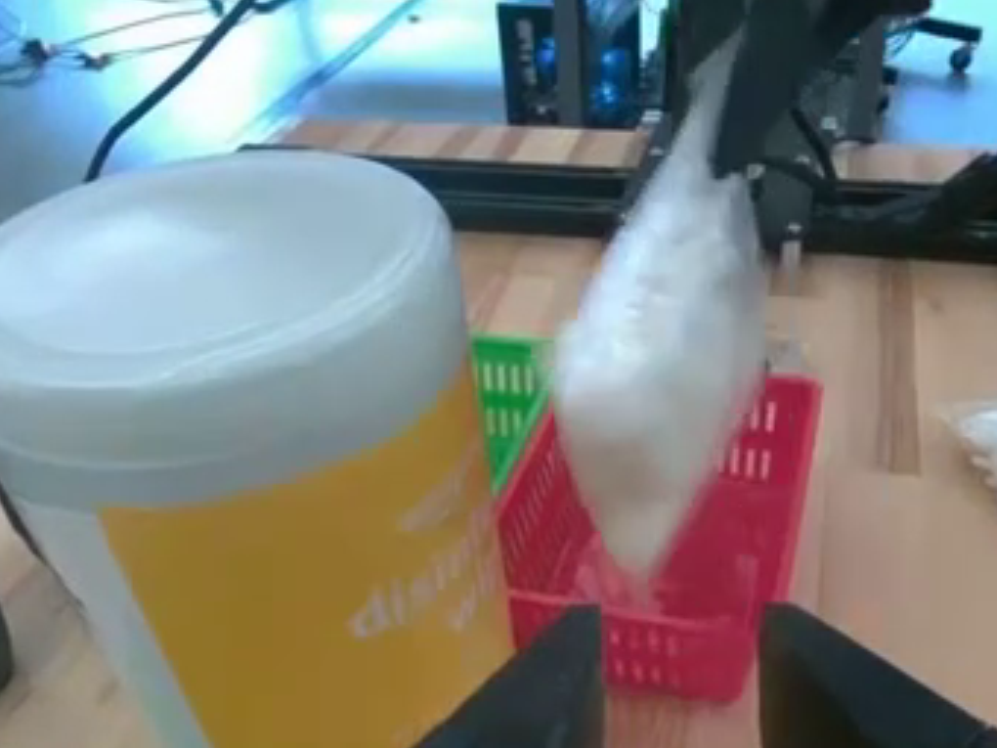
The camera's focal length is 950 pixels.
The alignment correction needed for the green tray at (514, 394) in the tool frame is 6 centimeters left and 6 centimeters down.
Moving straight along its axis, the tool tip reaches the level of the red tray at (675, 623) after 19 centimeters.
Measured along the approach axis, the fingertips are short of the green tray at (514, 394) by 35 centimeters.
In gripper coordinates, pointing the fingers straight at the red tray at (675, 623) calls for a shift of 1 centimeter right and 10 centimeters down.
